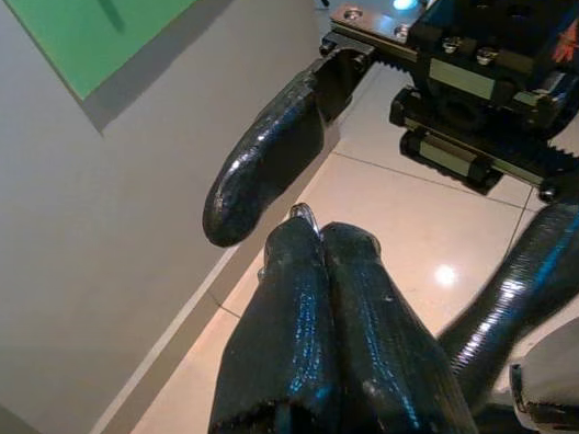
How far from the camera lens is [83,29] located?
546mm

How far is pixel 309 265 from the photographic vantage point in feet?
0.26

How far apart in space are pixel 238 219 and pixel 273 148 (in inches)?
1.00

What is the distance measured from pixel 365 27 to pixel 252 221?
0.246 ft

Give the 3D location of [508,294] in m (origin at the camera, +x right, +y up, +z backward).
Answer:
(0.052, -0.018, -0.108)

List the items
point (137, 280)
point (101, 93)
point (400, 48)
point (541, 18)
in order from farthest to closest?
point (137, 280)
point (101, 93)
point (400, 48)
point (541, 18)

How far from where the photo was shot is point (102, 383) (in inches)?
32.17

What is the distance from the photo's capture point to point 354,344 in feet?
0.20

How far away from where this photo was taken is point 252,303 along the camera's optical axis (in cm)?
7.6

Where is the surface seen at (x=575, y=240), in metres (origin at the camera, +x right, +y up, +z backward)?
(0.072, -0.006, -0.115)

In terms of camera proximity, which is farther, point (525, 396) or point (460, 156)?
point (525, 396)

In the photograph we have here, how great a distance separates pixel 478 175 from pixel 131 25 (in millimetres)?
584

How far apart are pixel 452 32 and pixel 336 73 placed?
0.04m

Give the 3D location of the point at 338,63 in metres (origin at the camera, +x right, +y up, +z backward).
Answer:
(0.016, 0.052, -0.149)

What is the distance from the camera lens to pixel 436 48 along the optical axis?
135 millimetres

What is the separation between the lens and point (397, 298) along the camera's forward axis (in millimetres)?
71

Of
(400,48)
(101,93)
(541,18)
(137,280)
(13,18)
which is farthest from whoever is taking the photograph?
(137,280)

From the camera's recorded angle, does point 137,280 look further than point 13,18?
Yes

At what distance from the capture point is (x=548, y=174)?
13.4cm

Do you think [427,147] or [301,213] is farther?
[427,147]

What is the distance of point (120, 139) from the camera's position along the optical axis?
670 millimetres

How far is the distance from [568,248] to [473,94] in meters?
0.05

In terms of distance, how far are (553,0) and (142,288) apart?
805 millimetres
